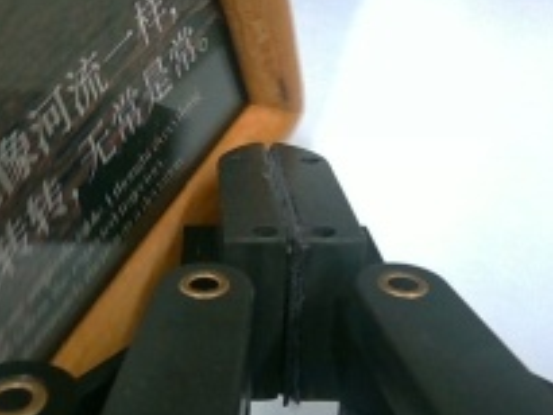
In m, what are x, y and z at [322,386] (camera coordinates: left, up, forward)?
(-0.007, -0.027, 0.088)

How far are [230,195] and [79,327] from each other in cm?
3.0

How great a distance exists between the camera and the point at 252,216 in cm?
8.5

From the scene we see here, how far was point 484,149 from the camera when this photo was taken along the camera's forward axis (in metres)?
0.141

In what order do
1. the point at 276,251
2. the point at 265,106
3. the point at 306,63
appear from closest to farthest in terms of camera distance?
the point at 276,251
the point at 265,106
the point at 306,63

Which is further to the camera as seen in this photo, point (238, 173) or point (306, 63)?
point (306, 63)

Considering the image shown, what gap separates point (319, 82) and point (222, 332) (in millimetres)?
88

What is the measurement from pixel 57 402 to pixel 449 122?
113 millimetres

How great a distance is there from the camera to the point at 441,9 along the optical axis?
0.158 meters

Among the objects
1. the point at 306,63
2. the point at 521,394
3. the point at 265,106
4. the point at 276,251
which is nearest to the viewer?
the point at 521,394

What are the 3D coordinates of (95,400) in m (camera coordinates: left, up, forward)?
(0.020, -0.022, 0.063)

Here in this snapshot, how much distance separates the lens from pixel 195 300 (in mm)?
72

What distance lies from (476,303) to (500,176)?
32mm

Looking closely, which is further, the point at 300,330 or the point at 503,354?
the point at 300,330

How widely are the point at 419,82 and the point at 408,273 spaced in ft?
0.263

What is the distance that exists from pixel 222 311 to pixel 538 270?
0.282ft

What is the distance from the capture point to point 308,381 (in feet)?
0.286

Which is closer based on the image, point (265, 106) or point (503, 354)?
point (503, 354)

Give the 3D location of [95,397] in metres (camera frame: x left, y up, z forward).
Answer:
(0.020, -0.021, 0.064)

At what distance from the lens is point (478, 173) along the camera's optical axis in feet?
0.451

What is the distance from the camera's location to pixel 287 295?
3.25 inches

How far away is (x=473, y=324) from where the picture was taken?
2.71 inches

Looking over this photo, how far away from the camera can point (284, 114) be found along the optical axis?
0.111m
